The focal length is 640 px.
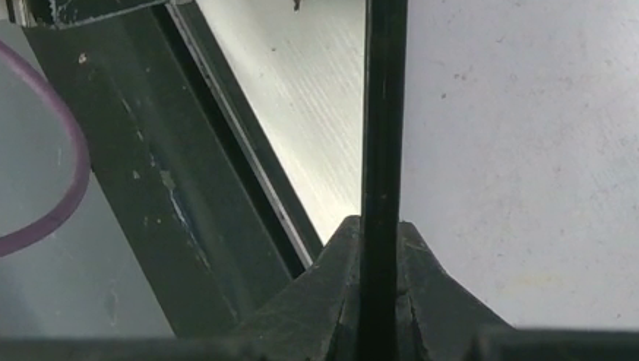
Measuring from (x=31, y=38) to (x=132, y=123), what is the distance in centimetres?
12.5

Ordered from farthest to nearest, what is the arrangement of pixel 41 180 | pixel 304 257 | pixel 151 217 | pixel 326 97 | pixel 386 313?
pixel 41 180 → pixel 151 217 → pixel 304 257 → pixel 326 97 → pixel 386 313

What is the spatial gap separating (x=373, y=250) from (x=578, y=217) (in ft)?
0.61

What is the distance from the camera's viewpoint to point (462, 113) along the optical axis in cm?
27.8

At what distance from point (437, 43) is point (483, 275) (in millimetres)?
109

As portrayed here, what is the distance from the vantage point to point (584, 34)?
23.5 centimetres

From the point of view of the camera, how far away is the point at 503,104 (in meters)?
0.26

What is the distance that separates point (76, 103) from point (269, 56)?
190mm

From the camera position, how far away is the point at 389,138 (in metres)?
0.09

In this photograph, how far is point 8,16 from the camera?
0.22 m

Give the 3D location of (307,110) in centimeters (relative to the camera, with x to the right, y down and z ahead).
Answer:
(-0.5, -3.7, 33.9)

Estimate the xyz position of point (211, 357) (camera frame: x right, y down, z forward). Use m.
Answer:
(-0.006, 0.010, 0.038)

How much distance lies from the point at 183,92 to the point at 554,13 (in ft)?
0.77

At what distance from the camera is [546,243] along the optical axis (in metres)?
0.27

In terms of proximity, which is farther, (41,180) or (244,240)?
(41,180)

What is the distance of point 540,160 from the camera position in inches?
10.20

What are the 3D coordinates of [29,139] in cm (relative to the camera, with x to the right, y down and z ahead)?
(-22.8, -3.3, 52.9)

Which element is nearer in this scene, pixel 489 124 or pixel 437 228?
pixel 489 124

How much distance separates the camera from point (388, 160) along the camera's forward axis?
0.09 meters

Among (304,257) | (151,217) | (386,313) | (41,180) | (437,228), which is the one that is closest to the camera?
(386,313)

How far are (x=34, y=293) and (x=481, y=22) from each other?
489mm

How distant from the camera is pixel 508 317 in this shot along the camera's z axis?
0.29 meters

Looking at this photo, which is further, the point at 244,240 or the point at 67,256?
the point at 67,256
